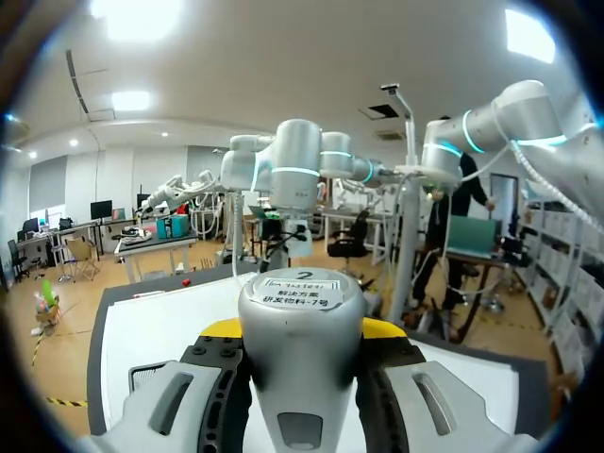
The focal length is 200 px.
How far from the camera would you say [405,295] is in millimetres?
1052

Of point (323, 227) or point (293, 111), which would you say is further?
point (323, 227)

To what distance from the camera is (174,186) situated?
1991 millimetres

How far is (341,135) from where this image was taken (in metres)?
0.683

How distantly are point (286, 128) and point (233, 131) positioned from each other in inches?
171.52

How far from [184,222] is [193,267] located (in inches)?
57.11

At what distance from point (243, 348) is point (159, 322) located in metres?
0.484

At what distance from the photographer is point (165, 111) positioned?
7.676 feet

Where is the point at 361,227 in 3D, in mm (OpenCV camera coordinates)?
(713, -76, 2537)

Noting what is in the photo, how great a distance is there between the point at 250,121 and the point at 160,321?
13.287 feet

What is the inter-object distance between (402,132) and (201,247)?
193.41 inches

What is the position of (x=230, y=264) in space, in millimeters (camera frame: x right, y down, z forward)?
(-337, 137, 831)

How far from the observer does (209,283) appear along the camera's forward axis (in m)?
0.623

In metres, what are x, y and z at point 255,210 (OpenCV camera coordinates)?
(-0.708, -0.313, 2.662)

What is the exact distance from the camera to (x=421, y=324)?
3.322 ft

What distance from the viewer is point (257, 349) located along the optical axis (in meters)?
0.065

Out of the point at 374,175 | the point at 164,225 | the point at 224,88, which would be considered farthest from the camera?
the point at 224,88

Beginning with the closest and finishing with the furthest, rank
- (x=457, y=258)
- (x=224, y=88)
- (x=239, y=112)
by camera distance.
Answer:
(x=457, y=258)
(x=224, y=88)
(x=239, y=112)

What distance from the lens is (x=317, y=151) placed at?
38.7 cm

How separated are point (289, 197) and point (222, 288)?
0.416 metres

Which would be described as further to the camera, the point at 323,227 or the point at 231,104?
the point at 323,227

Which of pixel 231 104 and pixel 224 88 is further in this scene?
pixel 231 104

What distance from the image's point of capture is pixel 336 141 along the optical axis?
68.5 cm
